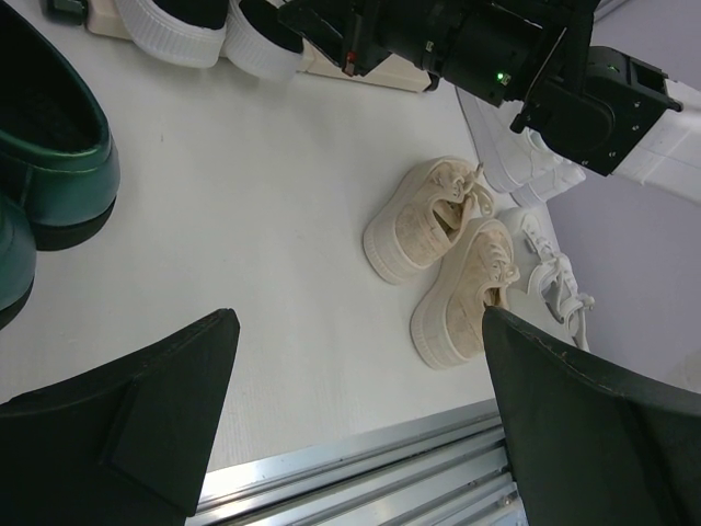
Counting only the direction the gripper points, the black-and-white sneaker located at [179, 32] is ahead of the jaw tips by ten inches.
From the hand's current position, the beige sneaker located at [478, 271] is to the right.
The lateral offset of the glossy green shoe located at [18, 251] from the gripper fingertips is seven inches left.
The forward distance from the fingertips along the approach axis to the beige sneaker located at [478, 271] is ten inches.
The approach depth from the fingertips to the glossy green shoe located at [18, 251] is about two inches.
To bring the tool in line with the black-and-white sneaker located at [179, 32], nudge it left.
